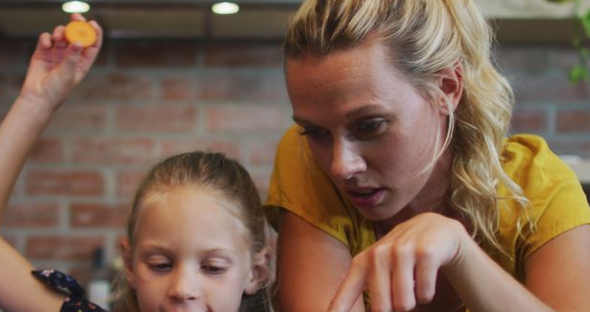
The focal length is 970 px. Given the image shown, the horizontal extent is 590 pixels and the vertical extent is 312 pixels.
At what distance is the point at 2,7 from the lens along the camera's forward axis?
238cm

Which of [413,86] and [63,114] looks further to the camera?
[63,114]

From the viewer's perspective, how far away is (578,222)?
121cm

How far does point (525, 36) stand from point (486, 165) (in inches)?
62.4

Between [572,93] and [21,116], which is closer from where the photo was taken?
[21,116]

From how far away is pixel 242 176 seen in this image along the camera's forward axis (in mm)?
1387

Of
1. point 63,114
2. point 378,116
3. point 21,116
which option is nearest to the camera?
point 378,116

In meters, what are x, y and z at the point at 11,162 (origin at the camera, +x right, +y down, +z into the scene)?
(-0.40, 0.01, 1.35)

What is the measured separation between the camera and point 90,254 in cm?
270

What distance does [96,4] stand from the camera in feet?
7.81

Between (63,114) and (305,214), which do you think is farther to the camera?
(63,114)

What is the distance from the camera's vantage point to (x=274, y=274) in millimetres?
1605

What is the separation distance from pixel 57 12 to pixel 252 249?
4.45ft

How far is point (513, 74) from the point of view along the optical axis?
282cm

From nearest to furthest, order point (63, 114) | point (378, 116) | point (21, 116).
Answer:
point (378, 116)
point (21, 116)
point (63, 114)

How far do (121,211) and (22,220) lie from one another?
0.28 metres

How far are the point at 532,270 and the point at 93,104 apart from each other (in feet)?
5.82

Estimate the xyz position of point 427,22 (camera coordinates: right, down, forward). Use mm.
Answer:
(163, -165, 1229)

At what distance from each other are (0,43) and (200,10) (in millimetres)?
661

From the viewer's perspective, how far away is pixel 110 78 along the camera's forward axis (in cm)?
275

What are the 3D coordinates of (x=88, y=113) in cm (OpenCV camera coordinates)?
(-58, -12, 273)

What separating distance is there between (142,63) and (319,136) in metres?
1.67

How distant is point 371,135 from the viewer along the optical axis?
1.14 meters
